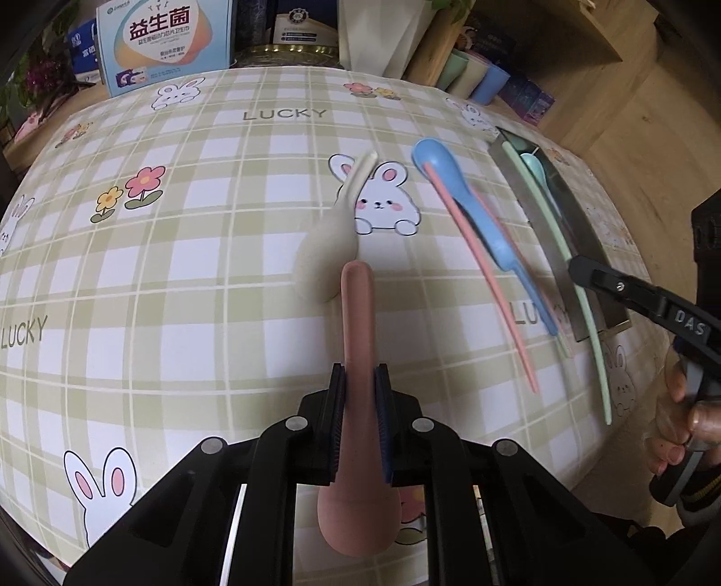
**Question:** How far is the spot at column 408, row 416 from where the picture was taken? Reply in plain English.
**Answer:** The distance from the camera to the spot at column 408, row 416 is 8.6 centimetres.

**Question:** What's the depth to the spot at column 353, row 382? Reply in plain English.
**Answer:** The camera is separated from the spot at column 353, row 382 by 12.2 centimetres.

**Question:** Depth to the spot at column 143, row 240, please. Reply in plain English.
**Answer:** Seen from the camera, the spot at column 143, row 240 lies at a depth of 15.4 centimetres.

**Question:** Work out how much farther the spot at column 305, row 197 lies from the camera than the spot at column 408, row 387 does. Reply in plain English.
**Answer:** In this image, the spot at column 305, row 197 is behind the spot at column 408, row 387 by roughly 4.0 centimetres.

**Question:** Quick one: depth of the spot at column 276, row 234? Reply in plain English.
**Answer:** The z-distance from the camera to the spot at column 276, row 234 is 18.1 centimetres.

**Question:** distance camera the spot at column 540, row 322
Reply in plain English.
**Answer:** The spot at column 540, row 322 sits 20.8 centimetres from the camera.

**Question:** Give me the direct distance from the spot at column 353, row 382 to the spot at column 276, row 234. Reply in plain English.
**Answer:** Between the spot at column 353, row 382 and the spot at column 276, row 234, the distance is 11.4 centimetres.

